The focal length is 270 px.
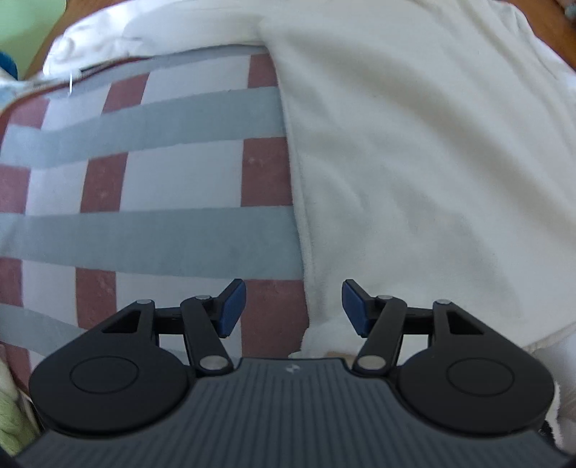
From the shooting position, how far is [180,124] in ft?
0.779

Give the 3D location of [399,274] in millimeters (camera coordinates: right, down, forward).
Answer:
(82, 30, 193)

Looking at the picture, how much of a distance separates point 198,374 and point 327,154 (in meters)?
0.189

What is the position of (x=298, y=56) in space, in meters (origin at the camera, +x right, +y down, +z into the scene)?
(0.006, -0.177, 0.226)

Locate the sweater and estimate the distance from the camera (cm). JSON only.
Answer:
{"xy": [414, 162], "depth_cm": 20.6}

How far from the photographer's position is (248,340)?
0.667 ft

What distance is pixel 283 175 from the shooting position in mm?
217

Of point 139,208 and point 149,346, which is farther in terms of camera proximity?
point 139,208

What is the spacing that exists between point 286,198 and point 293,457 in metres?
0.191

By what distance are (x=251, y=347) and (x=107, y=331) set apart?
0.147 m

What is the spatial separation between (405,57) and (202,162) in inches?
9.19

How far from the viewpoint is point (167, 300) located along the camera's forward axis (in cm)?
21.2

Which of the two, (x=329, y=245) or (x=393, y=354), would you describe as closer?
(x=393, y=354)

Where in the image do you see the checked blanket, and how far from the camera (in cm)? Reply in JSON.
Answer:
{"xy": [144, 187], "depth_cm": 23.0}

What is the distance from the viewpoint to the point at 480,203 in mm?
201

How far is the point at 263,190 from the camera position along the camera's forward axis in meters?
0.218

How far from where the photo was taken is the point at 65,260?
22.2cm

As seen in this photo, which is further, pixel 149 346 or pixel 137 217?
pixel 137 217

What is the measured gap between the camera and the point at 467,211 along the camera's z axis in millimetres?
197
